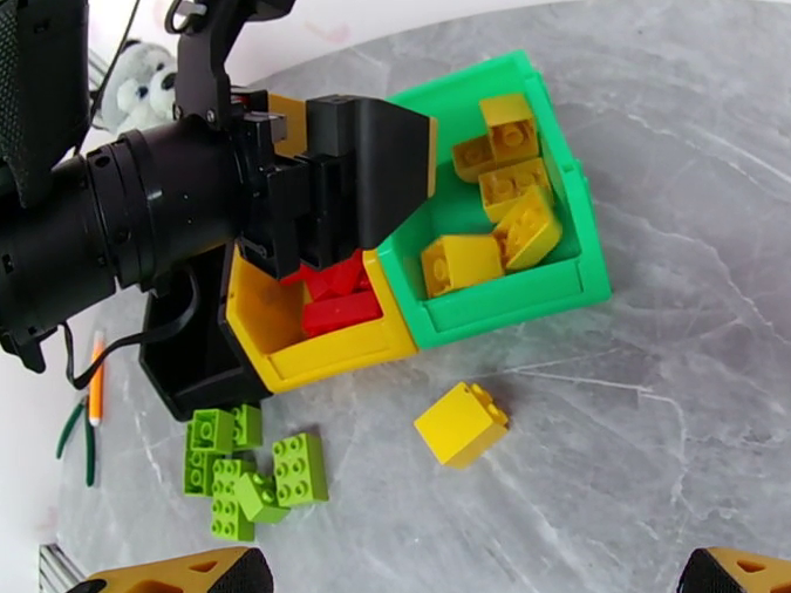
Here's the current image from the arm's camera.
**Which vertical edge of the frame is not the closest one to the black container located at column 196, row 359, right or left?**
right

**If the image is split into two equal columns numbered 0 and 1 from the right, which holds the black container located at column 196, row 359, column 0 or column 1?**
column 1

